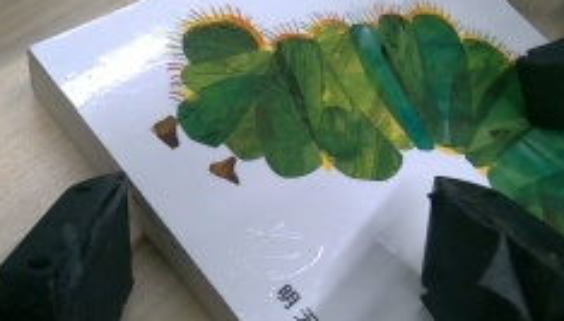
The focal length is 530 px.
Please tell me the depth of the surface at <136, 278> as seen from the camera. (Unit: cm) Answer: 10.4
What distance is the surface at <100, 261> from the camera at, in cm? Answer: 7.5
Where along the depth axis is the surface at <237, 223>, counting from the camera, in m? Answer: 0.100
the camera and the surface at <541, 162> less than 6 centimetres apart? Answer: nope
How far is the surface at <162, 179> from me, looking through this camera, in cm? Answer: 9.9
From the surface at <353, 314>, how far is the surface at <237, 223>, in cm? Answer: 2.8
